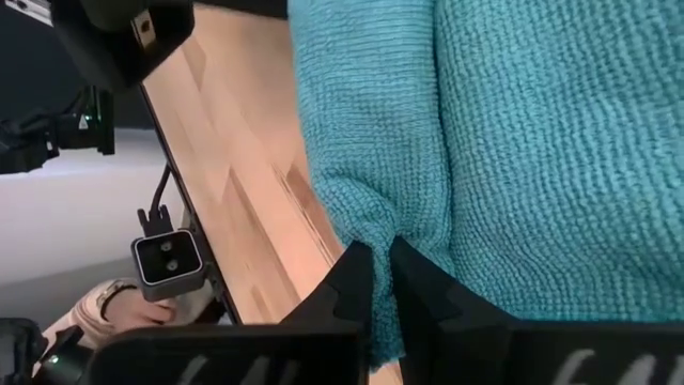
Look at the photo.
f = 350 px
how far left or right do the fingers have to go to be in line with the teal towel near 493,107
right by 3.0 cm
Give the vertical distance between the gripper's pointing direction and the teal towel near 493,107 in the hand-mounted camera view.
up by 4.4 cm
